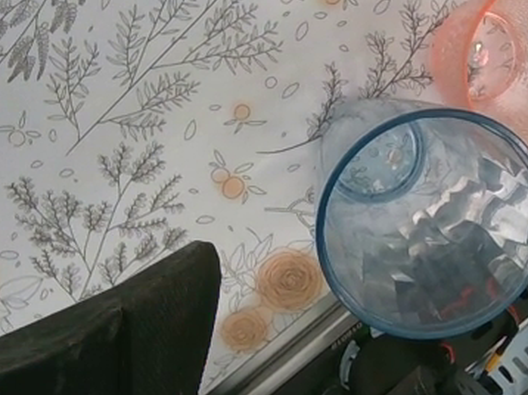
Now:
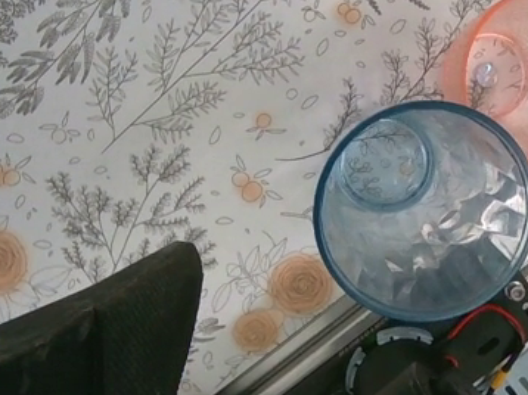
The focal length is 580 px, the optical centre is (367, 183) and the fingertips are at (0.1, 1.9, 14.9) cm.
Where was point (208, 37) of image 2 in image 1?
[176, 24]
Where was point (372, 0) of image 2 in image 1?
out of view
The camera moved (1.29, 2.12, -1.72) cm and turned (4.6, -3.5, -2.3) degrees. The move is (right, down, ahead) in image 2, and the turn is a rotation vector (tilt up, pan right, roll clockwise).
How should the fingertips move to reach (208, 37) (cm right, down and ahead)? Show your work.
Same point in image 1: (176, 24)
Lens distortion: small
Without the rotation = (176, 24) rotated by (-4.6, 3.5, 2.3) degrees = (223, 69)
Shift in y = 69 - 37 = 32 px
Pixels from centre = 69 - 183 = -114 px
Depth = (focal length · move down - pixels from centre · move ahead) / shift = (580 · 2.12 - (-114) · (-1.72)) / 32 = (1229.6 - 196.08) / 32 = 1033.52 / 32 = 32.3 cm
Right of the camera = (x - centre x) · depth / focal length = (208 - 367) · 32.3 / 580 = -8.9 cm
Down from the camera = (y - centre y) · depth / focal length = (37 - 183) · 32.3 / 580 = -8.1 cm
From the fingertips = (right, down, depth) - fingertips = (-8.9, -8.1, 32.3) - (0.1, 1.9, 14.9) = (-9.0, -10.0, 17.4) cm
Between the fingers? no
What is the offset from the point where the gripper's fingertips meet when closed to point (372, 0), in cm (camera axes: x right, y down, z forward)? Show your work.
Same point in image 1: out of view, so can't triangulate
Depth by eye ≈ 33.0 cm
Right of the camera = (x - centre x) · depth / focal length = (372 - 367) · 33.0 / 580 = 0.3 cm
Down from the camera = (y - centre y) · depth / focal length = (0 - 183) · 33.0 / 580 = -10.4 cm
From the fingertips = (right, down, depth) - fingertips = (0.3, -10.4, 33.0) - (0.1, 1.9, 14.9) = (0.2, -12.3, 18.1) cm
Between the fingers? no
